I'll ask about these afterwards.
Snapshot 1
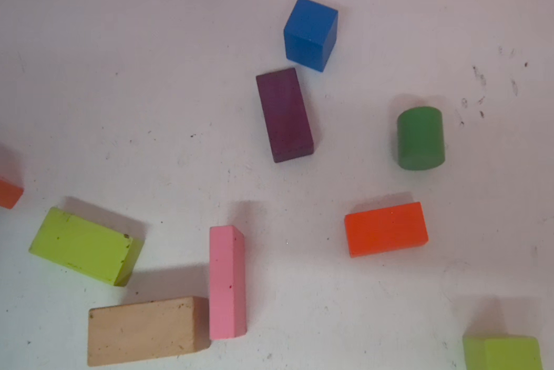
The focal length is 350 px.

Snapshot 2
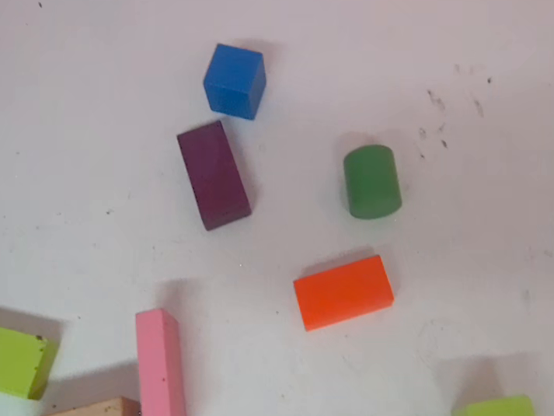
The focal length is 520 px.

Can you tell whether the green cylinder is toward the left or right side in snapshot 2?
right
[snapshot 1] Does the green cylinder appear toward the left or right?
right
